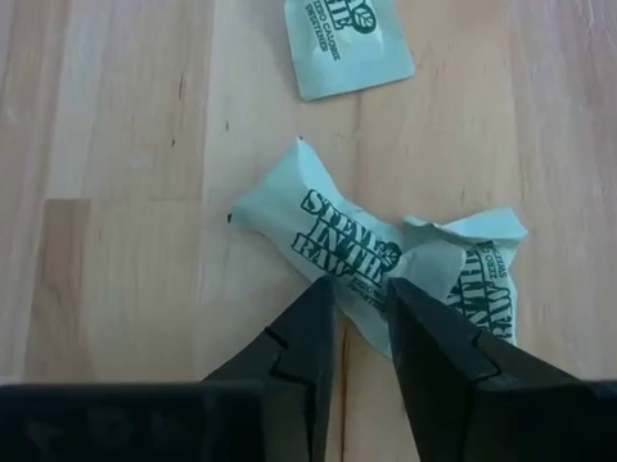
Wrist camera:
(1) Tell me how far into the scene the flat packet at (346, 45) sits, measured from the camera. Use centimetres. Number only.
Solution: 11.9
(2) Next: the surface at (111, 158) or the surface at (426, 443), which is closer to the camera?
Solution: surface at (426, 443)
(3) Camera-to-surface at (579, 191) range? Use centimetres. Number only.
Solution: 10.9
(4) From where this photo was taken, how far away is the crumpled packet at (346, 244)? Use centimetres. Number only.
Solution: 10.6
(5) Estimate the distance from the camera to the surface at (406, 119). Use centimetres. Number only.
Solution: 11.5
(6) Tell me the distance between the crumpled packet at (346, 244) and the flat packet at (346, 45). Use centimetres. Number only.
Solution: 5.8
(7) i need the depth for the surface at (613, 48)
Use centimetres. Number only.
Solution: 11.7
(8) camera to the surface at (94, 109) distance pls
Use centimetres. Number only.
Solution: 12.1
